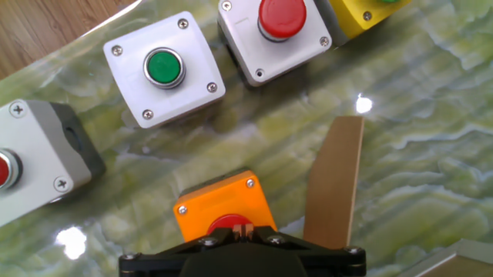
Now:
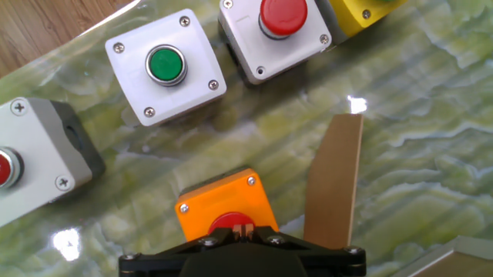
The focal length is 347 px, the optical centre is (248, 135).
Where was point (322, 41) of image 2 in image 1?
[322, 43]
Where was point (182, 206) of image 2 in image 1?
[181, 208]
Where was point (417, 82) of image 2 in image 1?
[420, 84]
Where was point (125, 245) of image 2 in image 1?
[125, 245]
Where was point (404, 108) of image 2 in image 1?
[407, 109]
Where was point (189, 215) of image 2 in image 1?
[188, 216]
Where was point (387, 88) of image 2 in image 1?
[390, 89]
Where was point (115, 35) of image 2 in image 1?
[113, 38]
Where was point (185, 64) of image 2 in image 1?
[183, 66]
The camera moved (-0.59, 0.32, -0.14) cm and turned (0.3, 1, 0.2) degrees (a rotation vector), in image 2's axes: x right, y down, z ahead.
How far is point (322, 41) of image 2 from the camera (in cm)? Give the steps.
In image 1: (322, 43)
Lens distortion: small
Corrected for the turn = (322, 43) rotated by (-0.3, -1, -0.2) degrees = (315, 45)
Disparity in x = 315 - 322 = -7 px, too small to triangulate
Depth: about 28.0 cm
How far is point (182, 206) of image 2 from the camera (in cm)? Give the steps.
In image 1: (181, 208)
Lens distortion: small
Corrected for the turn = (181, 208) rotated by (-0.3, -1, -0.2) degrees = (175, 210)
Disparity in x = 175 - 182 = -7 px, too small to triangulate
Depth: about 27.6 cm
